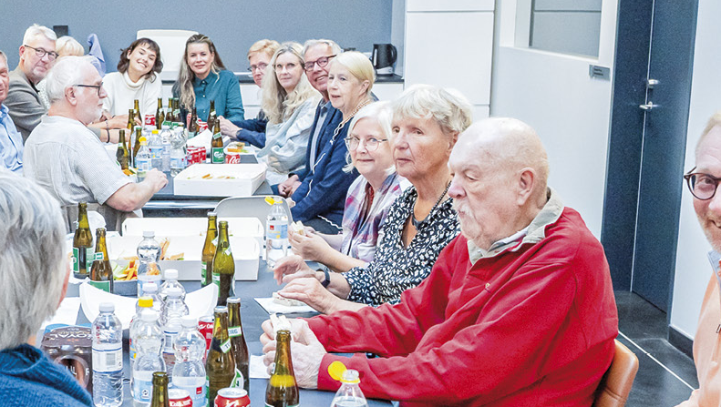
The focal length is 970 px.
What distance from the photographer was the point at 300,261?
3189 millimetres

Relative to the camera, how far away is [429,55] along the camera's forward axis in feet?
28.6

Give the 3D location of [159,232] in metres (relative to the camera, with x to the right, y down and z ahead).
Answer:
(-0.74, 0.11, 3.54)

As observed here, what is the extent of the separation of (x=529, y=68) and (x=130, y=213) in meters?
3.89

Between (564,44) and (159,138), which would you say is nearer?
(159,138)

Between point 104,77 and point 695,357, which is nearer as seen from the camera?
point 695,357

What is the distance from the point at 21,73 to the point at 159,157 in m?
1.25

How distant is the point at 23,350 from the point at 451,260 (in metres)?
1.68

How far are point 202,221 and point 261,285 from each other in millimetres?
738

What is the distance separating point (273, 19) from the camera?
30.3ft

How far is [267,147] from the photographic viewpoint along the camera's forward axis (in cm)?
604

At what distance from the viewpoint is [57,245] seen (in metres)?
1.34

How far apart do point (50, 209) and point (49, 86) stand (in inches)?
122

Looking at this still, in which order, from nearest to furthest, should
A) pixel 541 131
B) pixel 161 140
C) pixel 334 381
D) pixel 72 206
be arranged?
pixel 334 381
pixel 72 206
pixel 161 140
pixel 541 131

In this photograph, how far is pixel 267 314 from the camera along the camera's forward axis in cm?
286

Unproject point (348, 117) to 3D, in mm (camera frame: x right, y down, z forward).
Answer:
(-61, -425, 4808)

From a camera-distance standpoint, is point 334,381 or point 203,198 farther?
point 203,198

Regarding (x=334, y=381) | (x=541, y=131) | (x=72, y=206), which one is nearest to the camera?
(x=334, y=381)

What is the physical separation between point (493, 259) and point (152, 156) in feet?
10.8

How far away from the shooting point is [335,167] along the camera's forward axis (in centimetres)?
471

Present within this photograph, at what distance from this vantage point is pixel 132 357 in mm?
2239

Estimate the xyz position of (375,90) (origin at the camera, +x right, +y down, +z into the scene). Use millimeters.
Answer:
(121, -991, 8613)

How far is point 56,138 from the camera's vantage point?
4113mm
